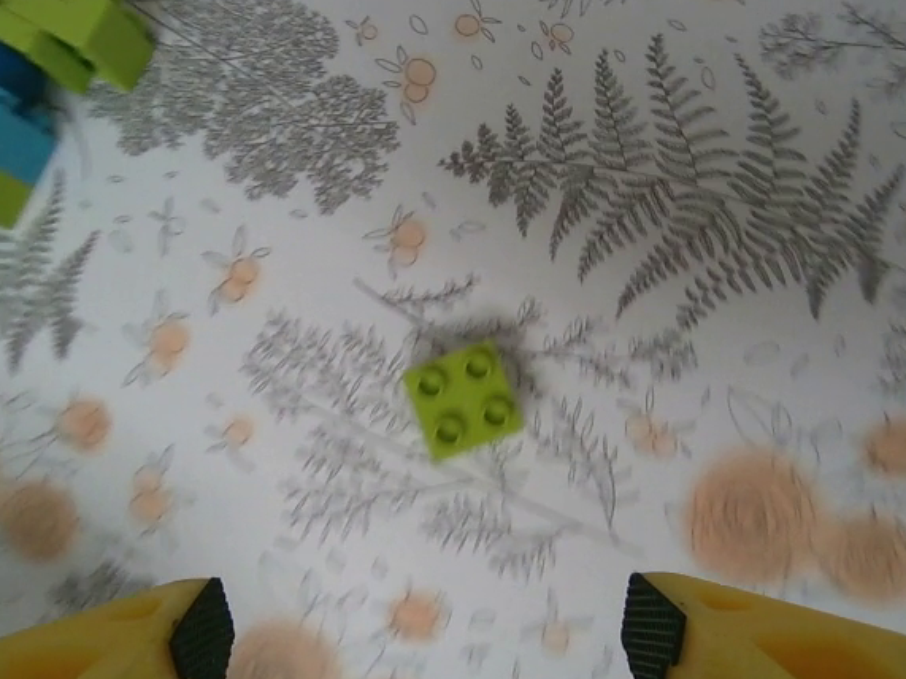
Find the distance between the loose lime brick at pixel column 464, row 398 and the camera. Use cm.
20.0 cm
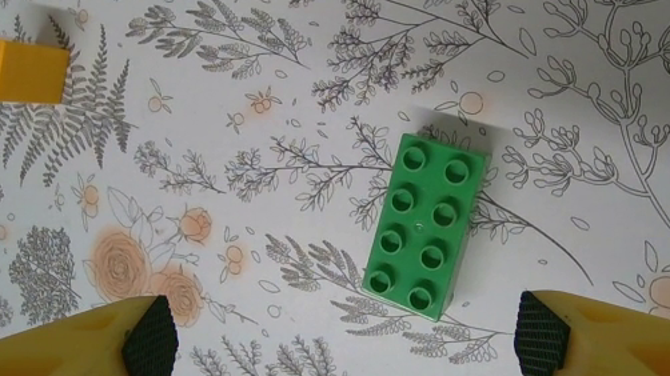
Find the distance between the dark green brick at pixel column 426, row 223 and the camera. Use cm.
19.0 cm
